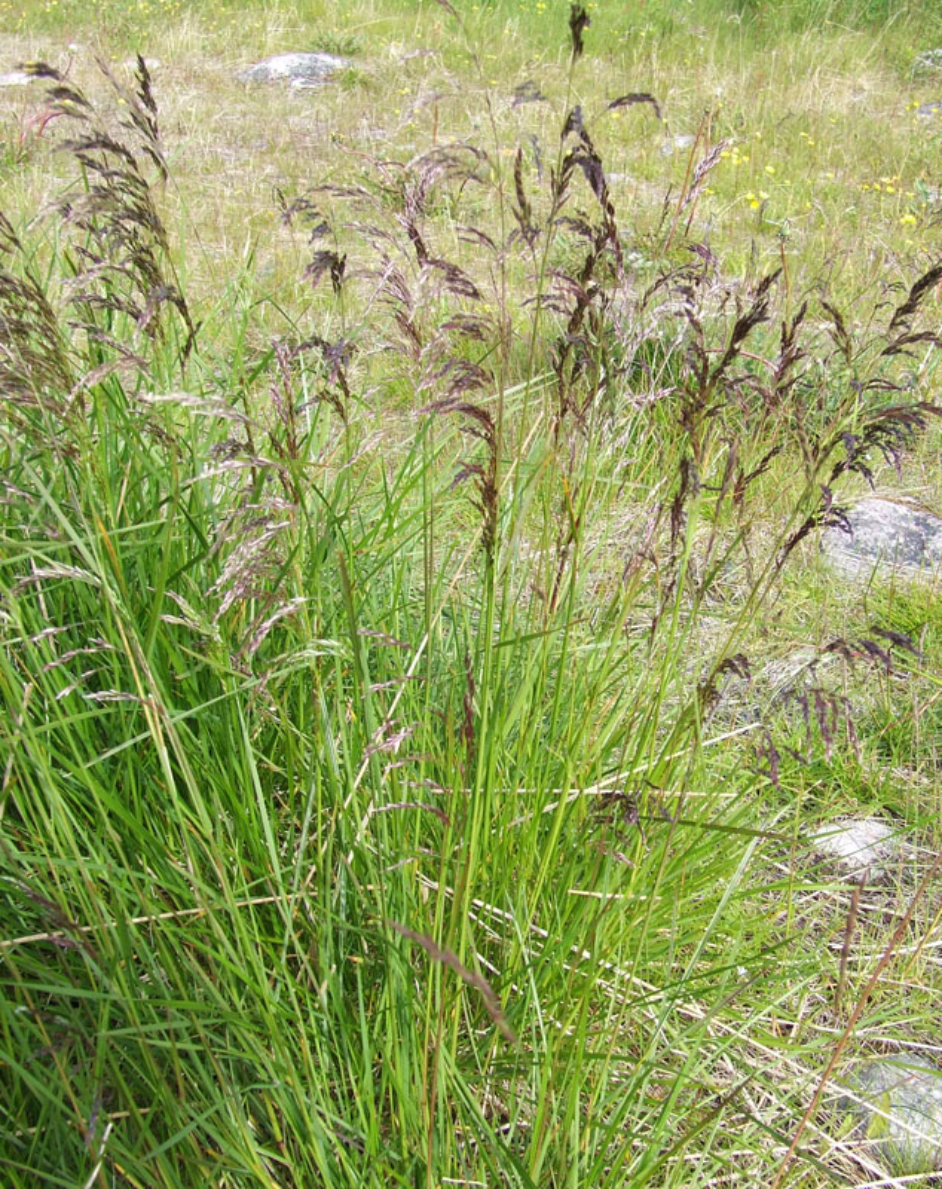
<question>how far away is the point at [829, 150] from the stone in grass at [294, 70]
Use feet.</question>
<answer>6.5 feet.</answer>
<question>Tell me how far into the scene the point at [829, 150] sits, measured from the camera. Use feet.</question>
<answer>13.0 feet.</answer>
<question>What's the distance to the stone in grass at [294, 70] from the camera position, in feet?</question>
<answer>15.9 feet.</answer>
<question>Let me check the distance from the point at [886, 156] to the point at [283, 0]. Use feet.</question>
<answer>9.3 feet.</answer>
<question>Which is at a greater distance from the camera, the point at [283, 0] or the point at [806, 162]?</question>
<answer>The point at [283, 0].</answer>
<question>How far from the camera would you say the point at [886, 156] is, in feet?</question>
<answer>13.0 feet.</answer>
